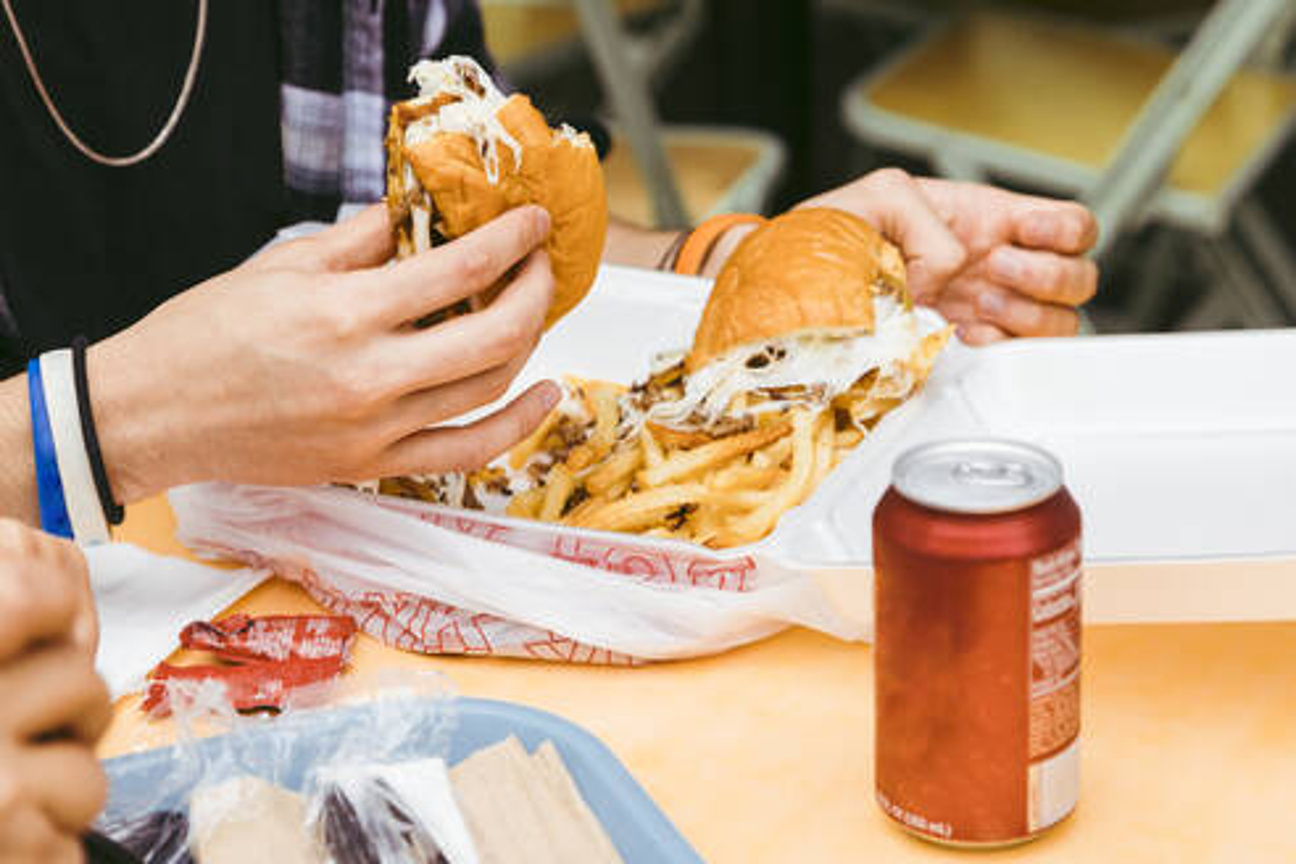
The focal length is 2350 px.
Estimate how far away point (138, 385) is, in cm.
87.3
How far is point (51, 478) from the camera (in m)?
0.884
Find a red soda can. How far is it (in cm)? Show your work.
Pixel: (978, 641)
Edge pixels: (978, 441), (978, 841)
Apparent span = 841 - 441 = 400 px
Actual span: about 12.2 cm
Depth = focal length * actual span / apparent span = 2350 * 12.2 / 400 = 71.7 cm
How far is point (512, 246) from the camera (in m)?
0.848
